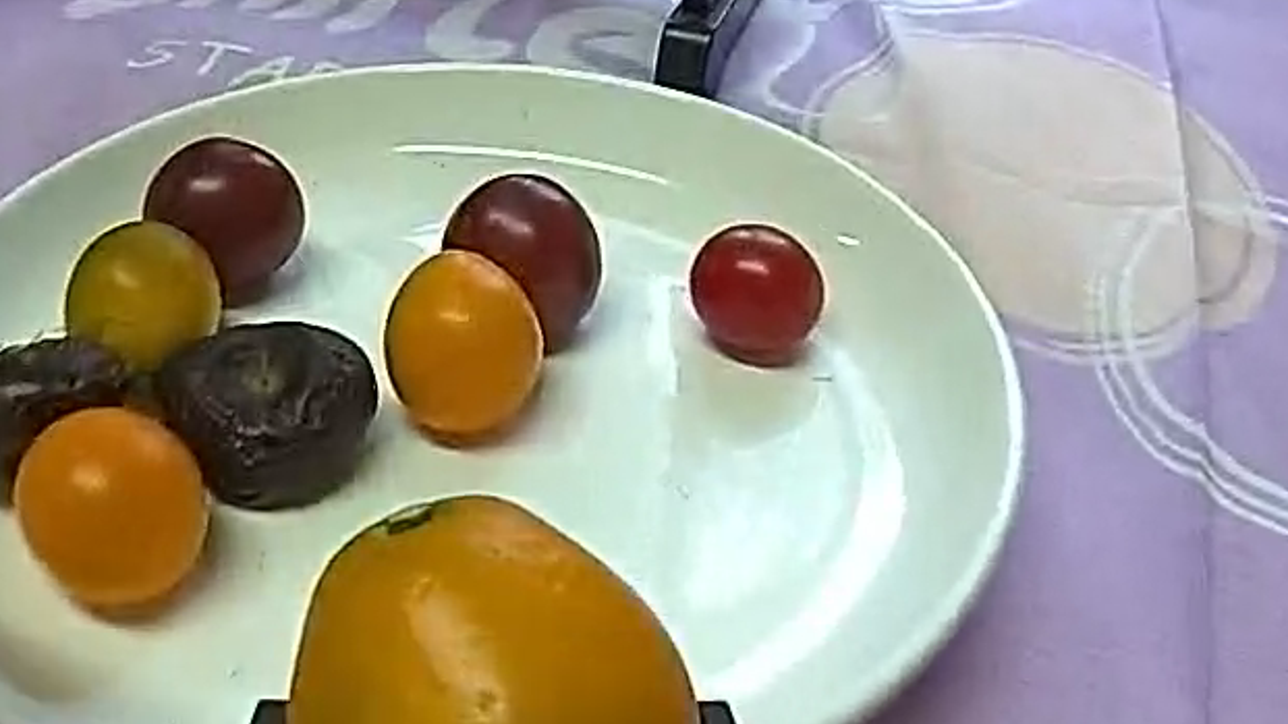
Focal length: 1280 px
**Question:** When you look at this photo, can you tell me which of the two, the orange-yellow fruit at [494, 710] or the white plate, is positioned farther away from the camera that took it?
Options: the orange-yellow fruit | the white plate
**Answer:** the white plate

**Question:** I'm wondering whether the orange tomato at [115, 505] is less wide than 0.7 in.
Options: Yes | No
**Answer:** No

**Question:** Find the distance between the orange tomato at [115, 505] and the white plate at [818, 513].
Options: 3 in | 6 in | 12 in
**Answer:** 6 in

**Question:** please estimate depth for the orange tomato at [115, 505]
Options: 19 in | 87 in | 9 in | 41 in
**Answer:** 9 in

